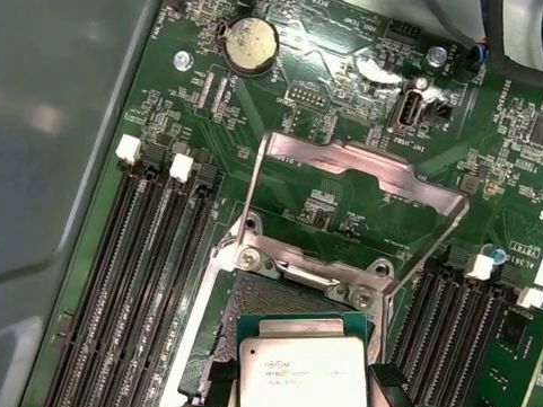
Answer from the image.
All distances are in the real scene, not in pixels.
Query: How far is the spot at (1, 294) from the spot at (364, 246)? No need to be exact.
Result: Just about 5 inches.
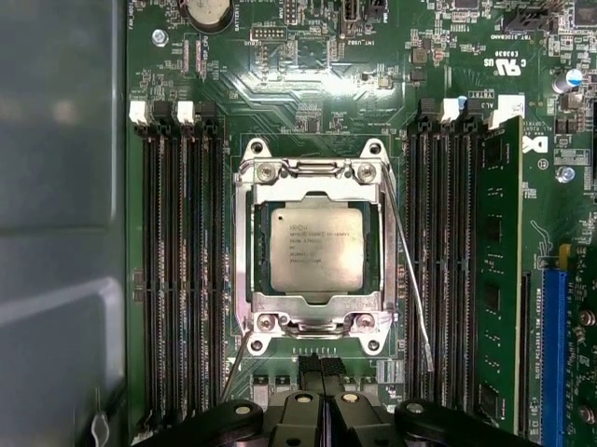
Query: How far is the spot at (373, 33) from the spot at (190, 66)? No need to be exact.
Result: Just about 3 inches.
